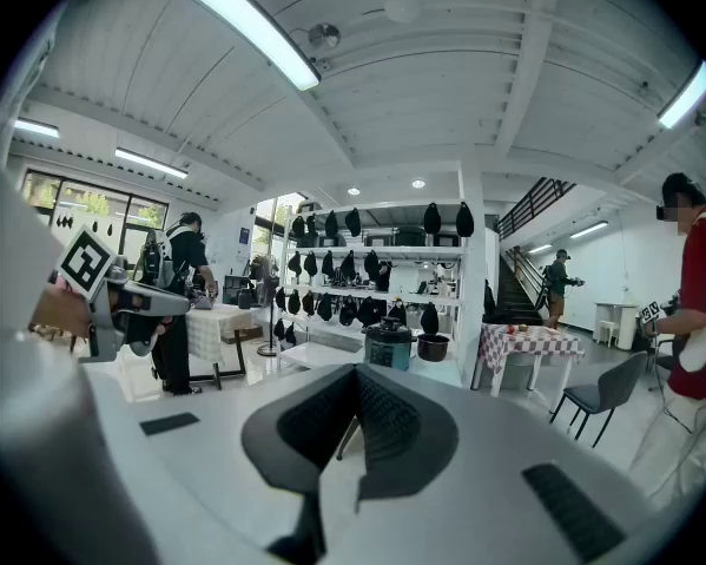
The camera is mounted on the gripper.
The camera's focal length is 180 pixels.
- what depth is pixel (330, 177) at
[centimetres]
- About 244.4 centimetres from the camera.
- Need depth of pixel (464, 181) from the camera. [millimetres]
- It's roughly 1623 millimetres from the lens.
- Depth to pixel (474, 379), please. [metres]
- It's about 1.622 metres away.
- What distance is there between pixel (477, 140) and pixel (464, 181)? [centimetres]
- That's roughly 63.5 centimetres.
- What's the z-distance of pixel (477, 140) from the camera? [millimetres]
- Maybe 1515 millimetres.
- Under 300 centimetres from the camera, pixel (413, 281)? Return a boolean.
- False
